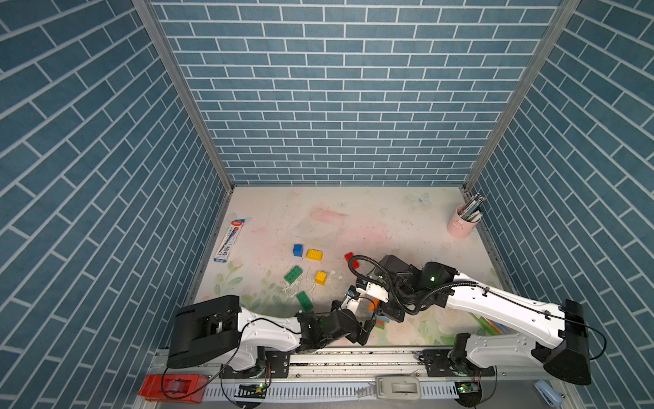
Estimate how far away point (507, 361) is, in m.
0.554
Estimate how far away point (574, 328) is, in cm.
46.4
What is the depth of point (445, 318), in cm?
84.9
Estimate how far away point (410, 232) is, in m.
1.073
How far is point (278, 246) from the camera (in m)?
1.023
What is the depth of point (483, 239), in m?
1.063
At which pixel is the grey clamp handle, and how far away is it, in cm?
(385, 388), 69.6 cm
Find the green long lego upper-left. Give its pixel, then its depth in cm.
(293, 274), 92.8 cm
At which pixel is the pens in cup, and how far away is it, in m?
(471, 212), 0.987 m
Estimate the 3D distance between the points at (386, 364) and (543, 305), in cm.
49.7
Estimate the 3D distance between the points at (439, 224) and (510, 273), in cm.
32.0
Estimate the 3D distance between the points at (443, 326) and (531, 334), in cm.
42.3
